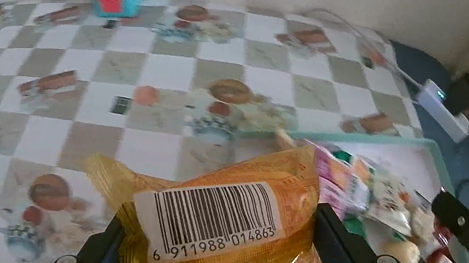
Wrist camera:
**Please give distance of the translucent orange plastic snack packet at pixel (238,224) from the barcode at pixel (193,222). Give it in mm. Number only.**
16

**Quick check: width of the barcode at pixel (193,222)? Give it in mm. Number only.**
23

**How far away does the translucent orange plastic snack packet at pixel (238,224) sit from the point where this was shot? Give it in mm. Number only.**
92

